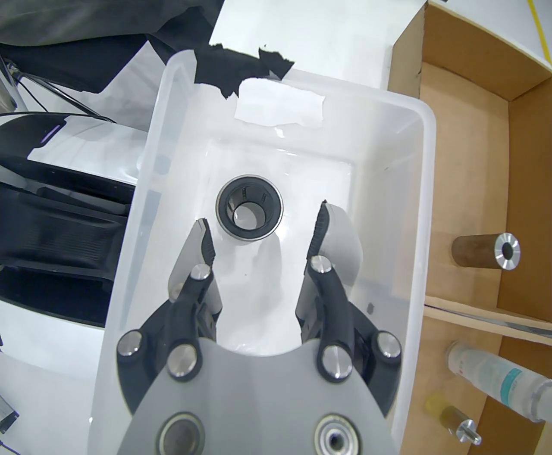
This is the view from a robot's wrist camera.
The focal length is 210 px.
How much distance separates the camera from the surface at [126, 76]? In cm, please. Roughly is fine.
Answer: 82
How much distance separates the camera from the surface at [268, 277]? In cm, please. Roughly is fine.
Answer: 22
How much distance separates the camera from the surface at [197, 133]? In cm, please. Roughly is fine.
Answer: 23
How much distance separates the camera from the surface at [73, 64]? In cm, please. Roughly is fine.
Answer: 34
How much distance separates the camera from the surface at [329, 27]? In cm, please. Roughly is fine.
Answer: 26
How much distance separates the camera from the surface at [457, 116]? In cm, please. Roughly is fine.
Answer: 26
